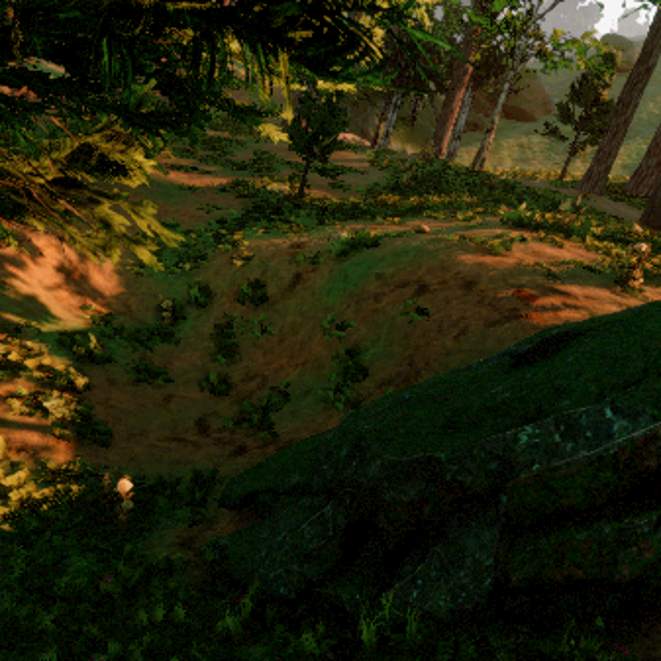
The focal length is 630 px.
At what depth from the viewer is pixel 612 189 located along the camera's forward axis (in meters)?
29.2

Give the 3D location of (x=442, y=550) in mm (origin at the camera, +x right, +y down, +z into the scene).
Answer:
(847, 1666, 4508)

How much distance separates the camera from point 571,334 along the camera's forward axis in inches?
228

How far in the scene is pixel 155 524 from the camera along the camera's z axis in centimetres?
816

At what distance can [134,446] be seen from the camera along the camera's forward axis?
1011 centimetres

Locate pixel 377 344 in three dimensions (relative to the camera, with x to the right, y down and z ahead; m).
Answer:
(0.83, 0.26, 10.64)

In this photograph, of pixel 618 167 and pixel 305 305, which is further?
pixel 618 167

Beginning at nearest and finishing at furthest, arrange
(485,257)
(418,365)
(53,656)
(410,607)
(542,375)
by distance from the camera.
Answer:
(410,607) → (542,375) → (53,656) → (418,365) → (485,257)

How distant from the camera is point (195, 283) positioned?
15.0 meters

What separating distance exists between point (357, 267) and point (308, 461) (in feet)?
17.4

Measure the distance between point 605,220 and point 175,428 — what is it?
13.3m

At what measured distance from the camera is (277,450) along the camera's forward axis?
31.3 feet

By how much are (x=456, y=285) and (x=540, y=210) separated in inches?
344

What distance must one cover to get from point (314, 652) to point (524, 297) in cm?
681

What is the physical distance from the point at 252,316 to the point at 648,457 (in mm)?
10358

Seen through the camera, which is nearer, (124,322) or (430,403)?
(430,403)

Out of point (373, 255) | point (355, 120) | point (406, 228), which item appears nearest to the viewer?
point (373, 255)

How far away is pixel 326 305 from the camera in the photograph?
12.3 meters

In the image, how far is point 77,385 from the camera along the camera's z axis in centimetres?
1104

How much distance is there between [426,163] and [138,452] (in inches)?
796

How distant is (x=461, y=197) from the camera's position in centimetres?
2070

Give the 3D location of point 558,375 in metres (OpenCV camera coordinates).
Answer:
(1.76, 0.34, 4.65)
